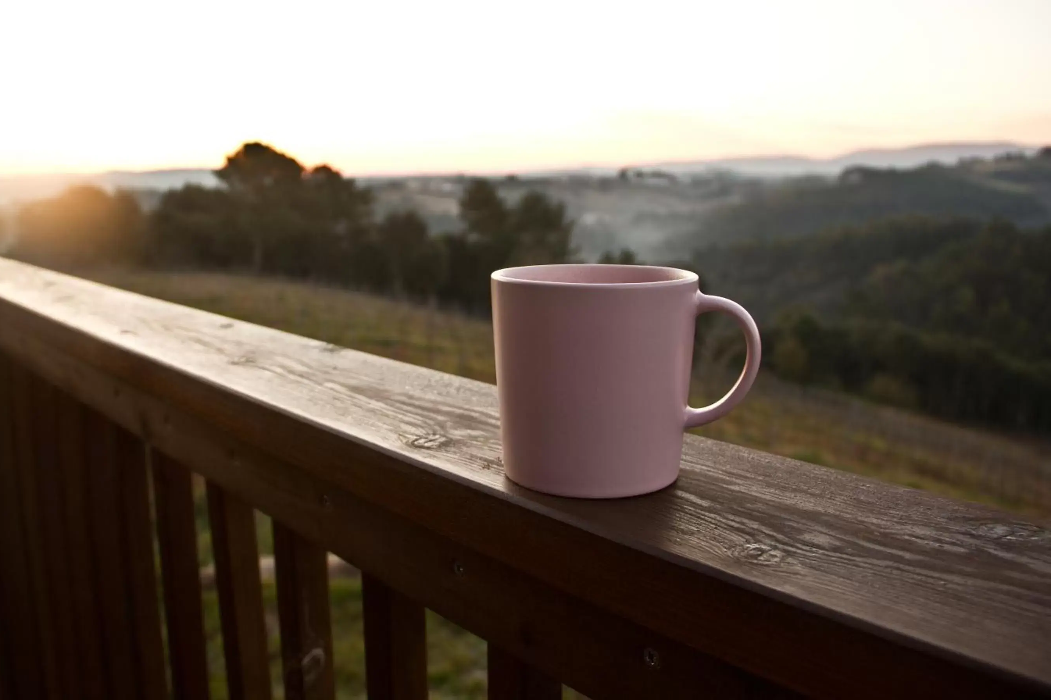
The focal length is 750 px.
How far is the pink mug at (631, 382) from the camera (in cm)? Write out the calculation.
Edges: (495, 370), (759, 370)
Actual span ~ 13.9 cm
Span in pixels = 759 - 495 = 264 px
Depth = focal length * actual span / span in pixels = 750 * 13.9 / 264 = 39.5 cm
